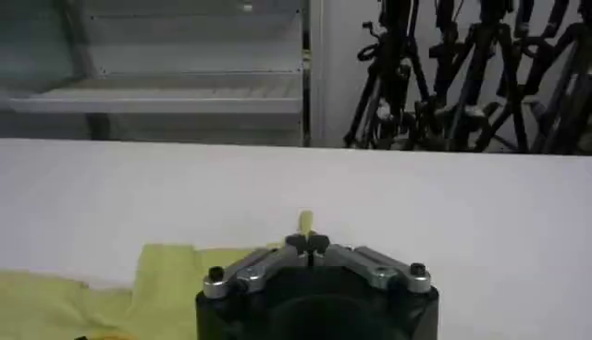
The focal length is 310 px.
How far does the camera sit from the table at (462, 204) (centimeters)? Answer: 28.2 cm
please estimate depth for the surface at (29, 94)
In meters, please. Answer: 0.999 m
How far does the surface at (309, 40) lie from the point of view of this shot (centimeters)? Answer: 66.3 cm
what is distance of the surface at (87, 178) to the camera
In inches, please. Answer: 13.6 in
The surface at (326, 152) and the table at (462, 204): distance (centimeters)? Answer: 16.8 cm
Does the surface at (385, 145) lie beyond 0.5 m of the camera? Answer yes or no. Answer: yes
